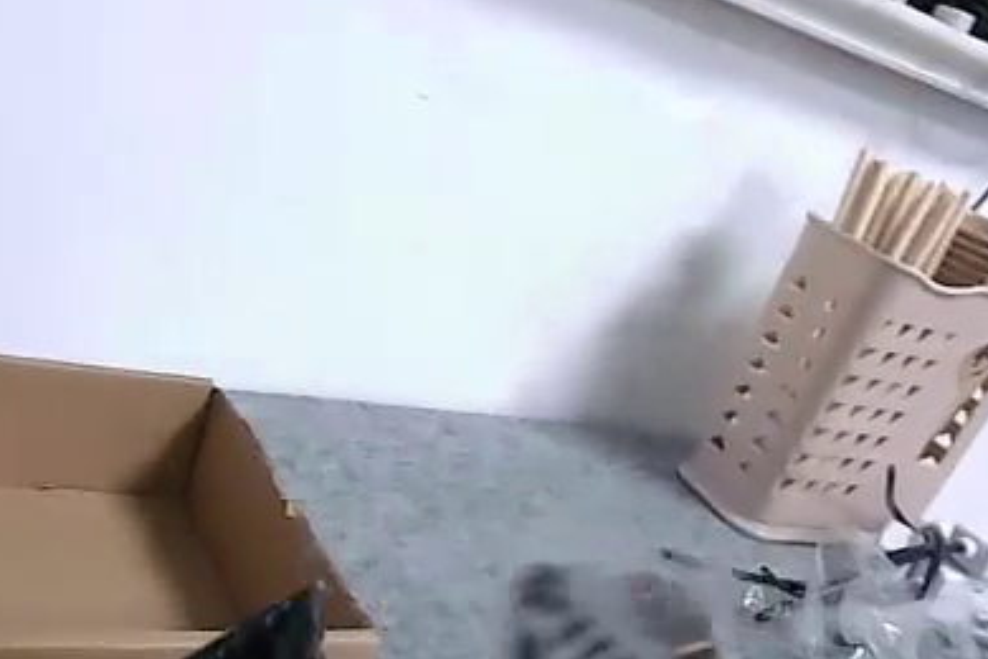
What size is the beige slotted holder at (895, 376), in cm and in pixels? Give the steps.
Actual size ≈ 15.5 cm
Edges: (792, 538), (928, 277)
Size in the image = √((928 - 792)² + (538 - 277)²) = 294 px
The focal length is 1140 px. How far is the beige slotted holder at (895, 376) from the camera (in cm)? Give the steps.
Distance = focal length × actual size / size in the image = 1140 × 15.5 / 294 = 60.1 cm
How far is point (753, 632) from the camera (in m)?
0.515
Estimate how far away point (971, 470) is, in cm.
86.4
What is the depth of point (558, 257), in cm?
60.8
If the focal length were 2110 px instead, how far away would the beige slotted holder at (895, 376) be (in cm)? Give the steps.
Distance = focal length × actual size / size in the image = 2110 × 15.5 / 294 = 111.2 cm
